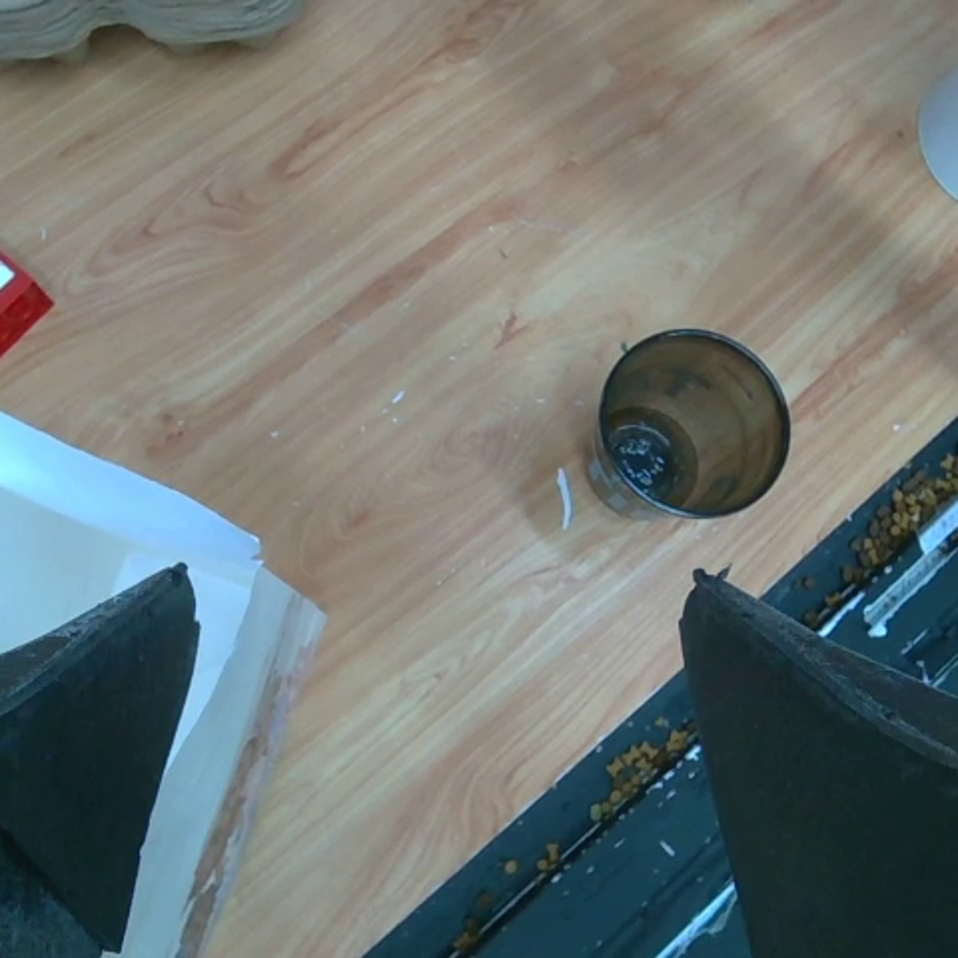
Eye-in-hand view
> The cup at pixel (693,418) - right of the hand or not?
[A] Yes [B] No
[A]
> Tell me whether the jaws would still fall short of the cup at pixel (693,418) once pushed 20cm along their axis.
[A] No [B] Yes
[B]
